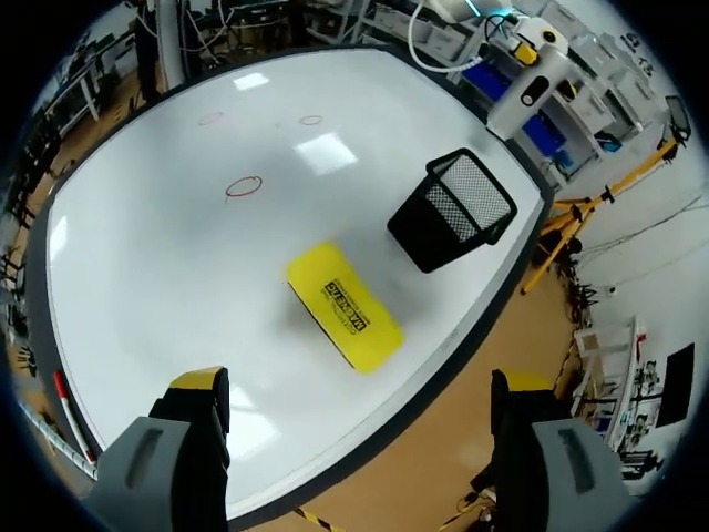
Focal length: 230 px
What's the z-distance of the eraser at (341, 305) from the camera in centimetres? Just the number.
Answer: 18.4
What's the distance from my viewpoint to pixel (450, 430) in centimetres? Just the number.
Answer: 96.2
Please tell me the depth of pixel (441, 105) as seen from the camera. Measure in centimetres. Just the number.
Answer: 38.2
Please tell me the depth of pixel (381, 113) as seen from the camera. Measure in centimetres. Just the number.
Answer: 31.5
Is pixel (456, 385) in excess of 200cm from the lens?
Answer: no
How far off is pixel (420, 338) from whoever took this picture in centimetres? Just the number.
Answer: 22.3
depth from camera for pixel (514, 161)
Measure in centimetres. Just the number.
Answer: 40.0
is the camera less than 30cm away from pixel (449, 367)
Answer: yes
